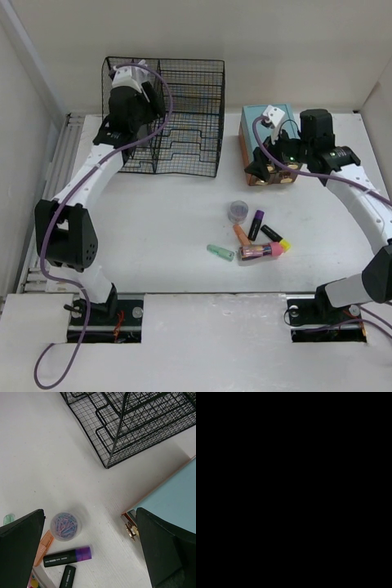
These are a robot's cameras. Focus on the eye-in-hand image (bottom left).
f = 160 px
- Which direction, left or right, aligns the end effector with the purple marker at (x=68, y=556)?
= left
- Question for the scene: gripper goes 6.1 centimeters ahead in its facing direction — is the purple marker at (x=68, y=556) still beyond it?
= No.
